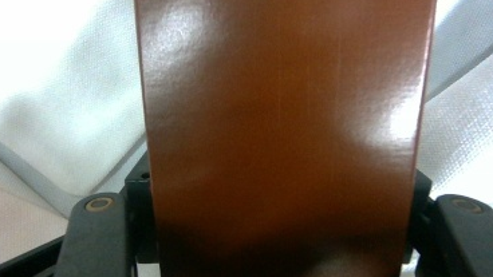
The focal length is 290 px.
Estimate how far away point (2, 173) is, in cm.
12.8
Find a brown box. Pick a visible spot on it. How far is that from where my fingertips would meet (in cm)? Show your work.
Where the fingertips would meet: at (263, 147), depth ~ 11.2 cm
Brown box: at (284, 135), depth ~ 6.5 cm
Ahead = object depth - fingertip depth = 6.5 - 11.2 = -4.7 cm
Right of the fingertips ~ 0.1 cm
Down from the fingertips ~ -0.3 cm
Distance = sqrt(ahead**2 + right**2 + down**2) = sqrt((-4.7)**2 + 0.1**2 + (-0.3)**2) = 4.7 cm
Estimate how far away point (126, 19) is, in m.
0.11
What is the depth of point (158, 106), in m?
0.06
